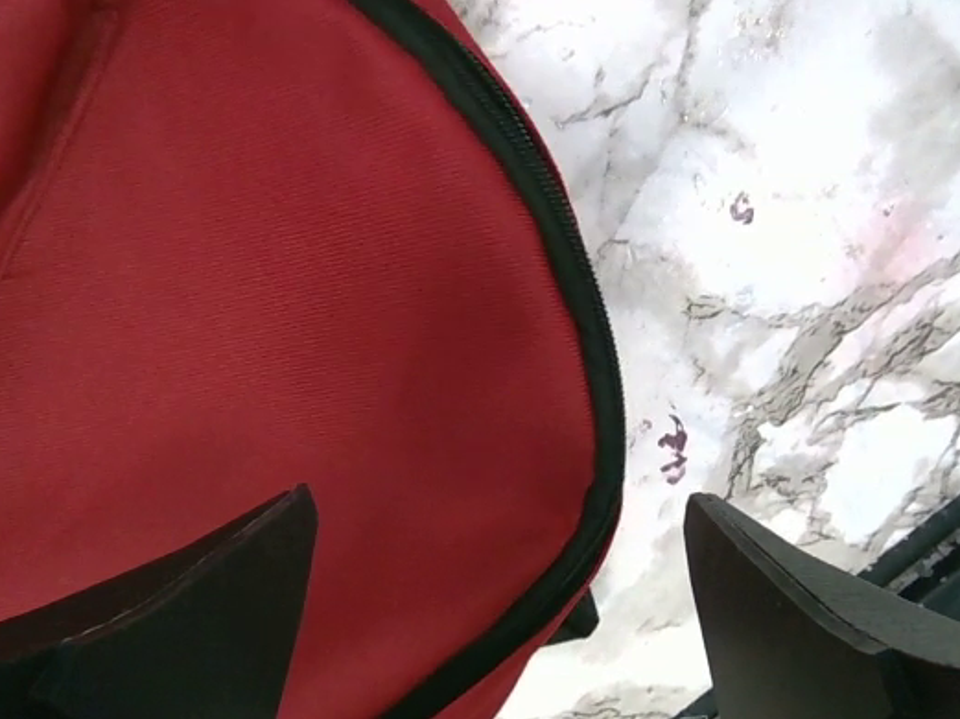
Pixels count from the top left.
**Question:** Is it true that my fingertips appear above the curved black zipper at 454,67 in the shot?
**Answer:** No.

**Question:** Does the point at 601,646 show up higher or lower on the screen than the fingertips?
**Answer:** Lower.

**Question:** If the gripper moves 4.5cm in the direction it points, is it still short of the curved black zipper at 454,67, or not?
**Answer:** Yes.

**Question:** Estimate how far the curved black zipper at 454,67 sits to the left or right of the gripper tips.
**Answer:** Left by 1.0cm.

